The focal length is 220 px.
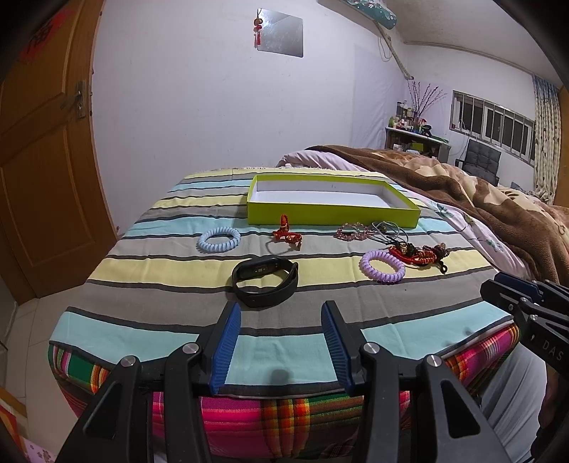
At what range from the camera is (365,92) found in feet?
5.51

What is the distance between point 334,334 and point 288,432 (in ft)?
0.26

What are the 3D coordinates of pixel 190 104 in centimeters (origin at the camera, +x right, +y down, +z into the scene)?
(-55.3, -86.8, 101.7)

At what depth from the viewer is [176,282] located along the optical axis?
206 mm

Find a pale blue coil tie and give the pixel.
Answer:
[219, 239]

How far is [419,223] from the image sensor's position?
13.08 inches

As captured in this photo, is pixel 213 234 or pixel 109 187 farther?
pixel 109 187

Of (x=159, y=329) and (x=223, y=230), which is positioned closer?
(x=159, y=329)

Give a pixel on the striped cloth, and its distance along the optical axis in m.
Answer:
[177,313], 0.172 m

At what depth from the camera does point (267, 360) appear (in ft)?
0.47

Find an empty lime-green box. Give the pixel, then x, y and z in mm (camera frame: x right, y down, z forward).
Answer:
(332, 214), at (72, -49, 303)

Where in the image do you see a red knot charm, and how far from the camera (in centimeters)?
(286, 233), 27.6 centimeters

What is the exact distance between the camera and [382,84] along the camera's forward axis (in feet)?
5.67

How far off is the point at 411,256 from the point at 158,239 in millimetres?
342

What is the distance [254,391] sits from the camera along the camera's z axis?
0.12 m

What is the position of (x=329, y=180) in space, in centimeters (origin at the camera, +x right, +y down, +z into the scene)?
(9.6, -13.9, 42.6)

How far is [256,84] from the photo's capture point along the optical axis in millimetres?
1166

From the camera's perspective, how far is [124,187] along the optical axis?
1.04 meters

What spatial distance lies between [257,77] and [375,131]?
4.888 ft

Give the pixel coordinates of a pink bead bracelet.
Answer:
(354, 232)

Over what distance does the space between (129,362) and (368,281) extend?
21.5 cm

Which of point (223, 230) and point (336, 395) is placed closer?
point (336, 395)

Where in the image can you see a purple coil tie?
[382,266]
